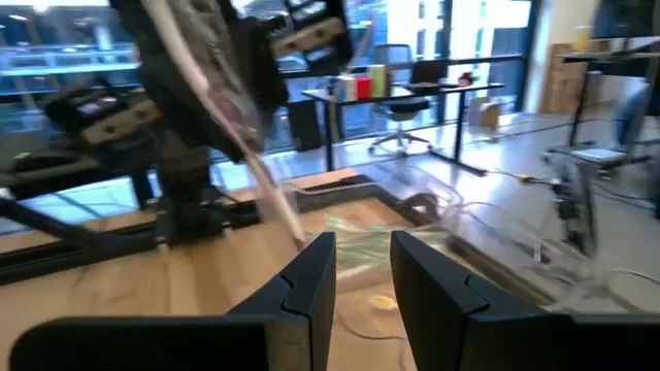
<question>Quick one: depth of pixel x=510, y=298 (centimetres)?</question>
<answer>6.3 cm</answer>
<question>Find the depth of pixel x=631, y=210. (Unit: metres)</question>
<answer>2.364 m</answer>
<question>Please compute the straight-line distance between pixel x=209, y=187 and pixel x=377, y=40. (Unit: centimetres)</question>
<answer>353.1 cm</answer>
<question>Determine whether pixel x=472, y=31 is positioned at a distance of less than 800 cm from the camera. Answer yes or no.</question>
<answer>Yes</answer>
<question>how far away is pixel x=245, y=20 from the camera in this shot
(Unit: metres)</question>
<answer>0.182 m</answer>
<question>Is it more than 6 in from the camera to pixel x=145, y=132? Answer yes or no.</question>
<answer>Yes</answer>
